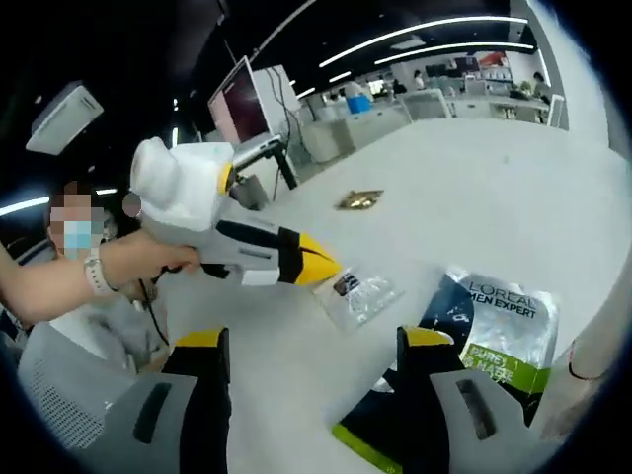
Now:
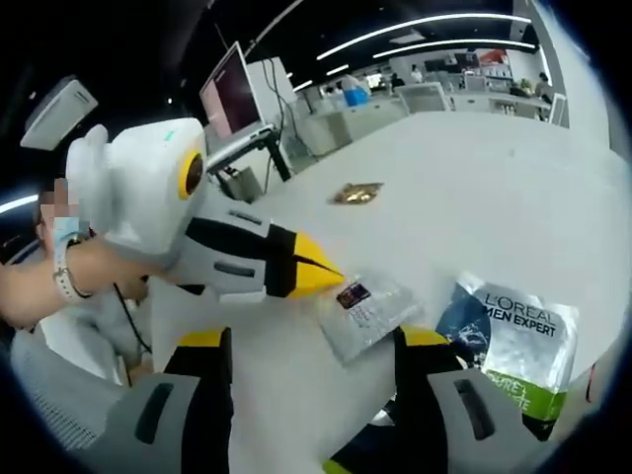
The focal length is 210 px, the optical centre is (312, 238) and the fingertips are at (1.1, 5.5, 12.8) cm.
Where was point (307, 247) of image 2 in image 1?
[310, 243]
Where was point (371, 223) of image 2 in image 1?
[371, 225]
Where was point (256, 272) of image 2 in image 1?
[272, 256]
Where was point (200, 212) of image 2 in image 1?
[224, 217]
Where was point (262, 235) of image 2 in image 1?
[274, 233]
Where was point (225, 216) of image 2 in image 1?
[244, 220]
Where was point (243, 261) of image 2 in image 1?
[261, 248]
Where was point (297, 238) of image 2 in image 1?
[301, 237]
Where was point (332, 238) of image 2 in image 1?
[336, 239]
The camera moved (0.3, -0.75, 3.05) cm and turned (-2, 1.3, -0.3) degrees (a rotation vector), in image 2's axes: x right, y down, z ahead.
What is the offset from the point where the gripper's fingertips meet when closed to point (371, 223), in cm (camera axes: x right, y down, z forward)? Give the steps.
In image 1: (371, 225)
Lens distortion: small
Corrected for the turn = (371, 225) rotated by (2, -1.3, 0.3) degrees = (366, 218)
Disparity in x = 366 - 371 = -5 px, too small to triangulate
Depth by eye ≈ 22.5 cm
Right of the camera ≈ 6.6 cm
Down from the camera ≈ -1.6 cm
From the fingertips = (right, down, depth) - fingertips = (6.6, -1.6, 22.5) - (1.1, 5.5, 12.8) = (5.5, -7.1, 9.7) cm
If I closed now, would that point be between the fingertips? no
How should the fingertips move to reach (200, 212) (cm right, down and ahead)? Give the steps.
In image 1: (224, 217)
Lens distortion: too large to triangulate
Depth by eye ≈ 13.5 cm
Right of the camera ≈ -8.0 cm
Down from the camera ≈ -1.8 cm
From the fingertips = (right, down, depth) - fingertips = (-8.0, -1.8, 13.5) - (1.1, 5.5, 12.8) = (-9.1, -7.3, 0.7) cm
If I closed now, would that point be between the fingertips? no
